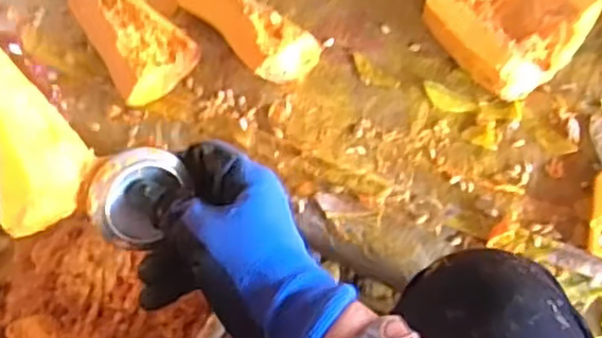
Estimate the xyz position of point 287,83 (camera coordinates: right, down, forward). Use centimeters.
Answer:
(-1.2, -8.0, 63.2)

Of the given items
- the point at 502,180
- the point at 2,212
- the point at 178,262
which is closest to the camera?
the point at 2,212

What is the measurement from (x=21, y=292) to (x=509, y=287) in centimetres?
43.9

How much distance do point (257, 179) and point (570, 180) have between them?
32.7 cm

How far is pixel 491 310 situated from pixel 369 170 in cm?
22.2

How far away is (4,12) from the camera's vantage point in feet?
2.168

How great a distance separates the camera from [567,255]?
0.566 meters

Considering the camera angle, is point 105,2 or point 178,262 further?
point 105,2

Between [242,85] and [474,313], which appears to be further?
[242,85]

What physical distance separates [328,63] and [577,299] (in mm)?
296

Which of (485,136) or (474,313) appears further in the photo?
(485,136)

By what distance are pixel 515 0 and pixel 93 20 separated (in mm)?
399

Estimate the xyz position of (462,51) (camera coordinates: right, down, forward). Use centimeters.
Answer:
(14.3, -10.5, 60.4)

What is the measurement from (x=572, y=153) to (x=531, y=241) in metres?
0.099

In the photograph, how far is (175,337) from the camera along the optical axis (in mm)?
610

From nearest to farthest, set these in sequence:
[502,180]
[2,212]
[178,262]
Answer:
[2,212] < [178,262] < [502,180]

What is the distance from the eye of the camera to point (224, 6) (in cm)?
63.8

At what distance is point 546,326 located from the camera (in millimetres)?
403

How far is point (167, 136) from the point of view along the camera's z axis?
24.31 inches

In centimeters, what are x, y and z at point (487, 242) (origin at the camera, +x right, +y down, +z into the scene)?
(15.2, 5.9, 57.0)

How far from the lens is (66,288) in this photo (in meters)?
0.603

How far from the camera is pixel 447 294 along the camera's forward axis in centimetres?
42.4

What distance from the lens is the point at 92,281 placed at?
0.603 metres
